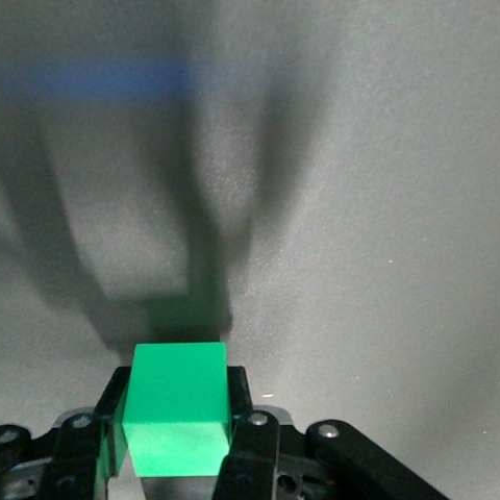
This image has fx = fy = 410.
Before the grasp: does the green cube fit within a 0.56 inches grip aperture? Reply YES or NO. NO.
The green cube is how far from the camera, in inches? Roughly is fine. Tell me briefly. It's about 5 inches away.
